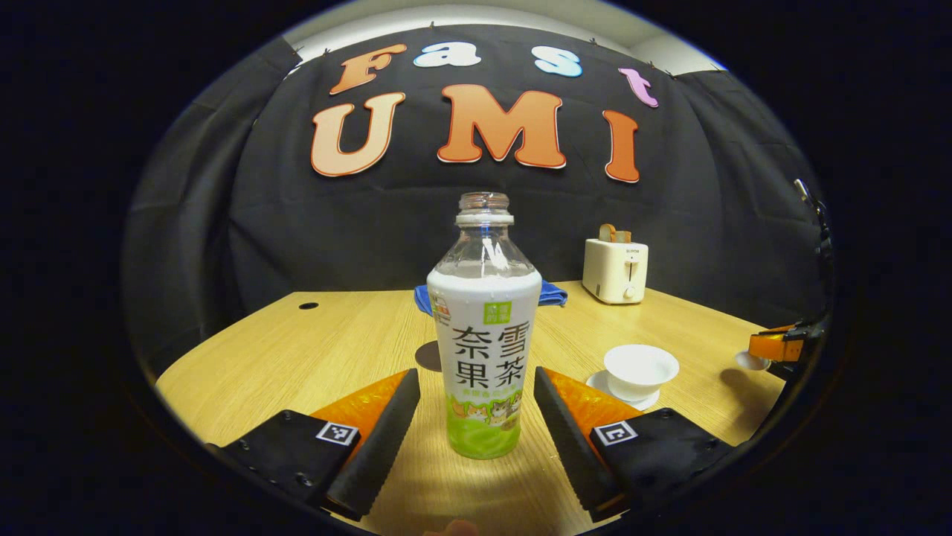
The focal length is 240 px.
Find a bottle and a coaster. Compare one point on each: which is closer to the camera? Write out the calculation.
Bottle: at (485, 350), depth ≈ 10.7 cm
Coaster: at (428, 356), depth ≈ 31.9 cm
Compare the depths: 10.7 < 31.9
Answer: bottle
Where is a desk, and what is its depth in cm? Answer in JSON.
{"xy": [335, 350], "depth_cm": 31.3}
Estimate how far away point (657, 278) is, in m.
0.725
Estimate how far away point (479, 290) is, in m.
0.101
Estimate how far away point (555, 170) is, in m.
0.620
